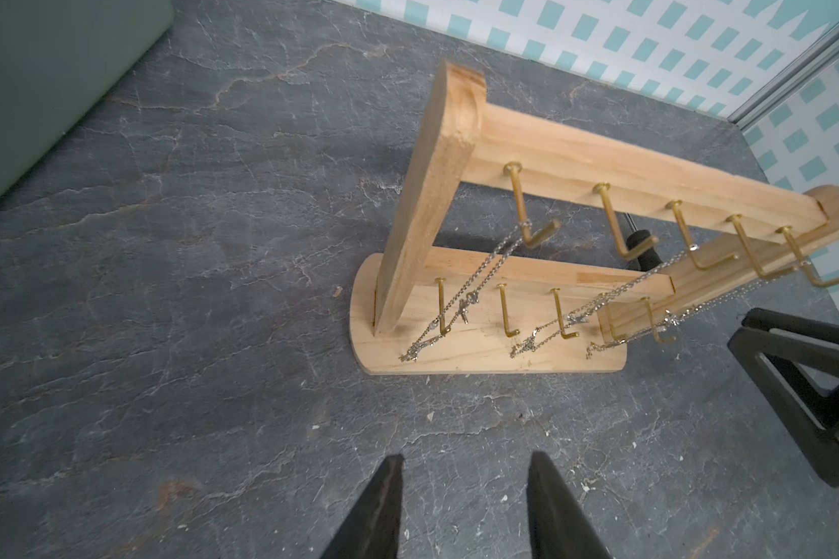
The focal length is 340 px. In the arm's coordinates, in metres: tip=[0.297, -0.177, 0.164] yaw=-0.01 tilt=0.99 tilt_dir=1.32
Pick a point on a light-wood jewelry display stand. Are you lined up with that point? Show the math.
Light-wood jewelry display stand: at (474, 137)
Where the gripper would land, going straight down: (386, 477)
Offset right in the image ~ -0.009 m (measured parallel to the ground, though from here the point appears right of the landing spot)
Offset up in the image ~ 0.084 m
Image right, in the arm's axes = (cos(yaw), sin(yaw)) = (cos(-0.01), sin(-0.01)) = (1.000, -0.010)
Image up, in the arm's axes = (-sin(yaw), cos(yaw)) = (0.010, 1.000)
Move = offset right * image right + offset up * image up = -0.009 * (1.000, -0.010) + 0.084 * (0.010, 1.000) = (-0.008, 0.084) m
Goal = tip + move = (0.297, -0.177) + (-0.008, 0.084) = (0.289, -0.093) m
Length of the move = sqrt((-0.008)**2 + 0.084**2) = 0.084 m
Lined up (within 0.02 m)? 0.084 >= 0.02, so no
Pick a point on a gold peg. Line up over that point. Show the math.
Gold peg: at (518, 196)
Where the gripper would land, going straight down: (386, 477)
Offset right in the image ~ 0.016 m
Offset up in the image ~ 0.087 m
Image right, in the arm's axes = (cos(yaw), sin(yaw)) = (cos(-0.01), sin(-0.01)) = (1.000, -0.010)
Image up, in the arm's axes = (-sin(yaw), cos(yaw)) = (0.010, 1.000)
Move = offset right * image right + offset up * image up = 0.016 * (1.000, -0.010) + 0.087 * (0.010, 1.000) = (0.017, 0.087) m
Goal = tip + move = (0.297, -0.177) + (0.017, 0.087) = (0.314, -0.090) m
Length of the move = sqrt(0.017**2 + 0.087**2) = 0.089 m
Lined up before moving (within 0.02 m)? 0.089 >= 0.02, so no
